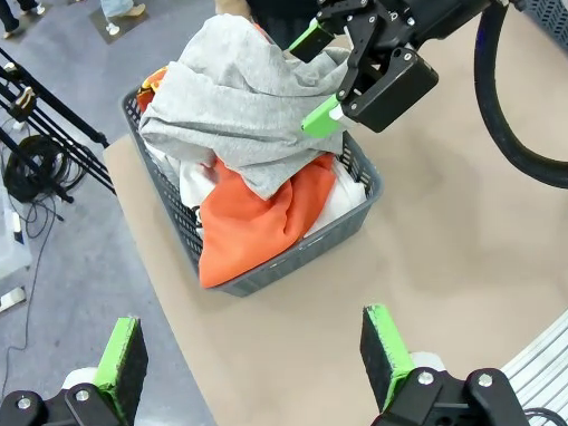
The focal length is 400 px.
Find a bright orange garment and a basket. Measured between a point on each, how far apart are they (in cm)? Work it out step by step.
Bright orange garment: pixel (249, 230), depth ≈ 38.7 cm
Basket: pixel (364, 172), depth ≈ 43.1 cm
Difference in the image plane ≈ 13.9 cm
Depth difference = 43.1 - 38.7 = 4.4 cm
Distance = √(difference in the image plane² + depth difference²) = √(13.9² + 4.4²) = 14.6 cm
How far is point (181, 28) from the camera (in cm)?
198.4
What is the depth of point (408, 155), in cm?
55.0
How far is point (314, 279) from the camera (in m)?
0.509
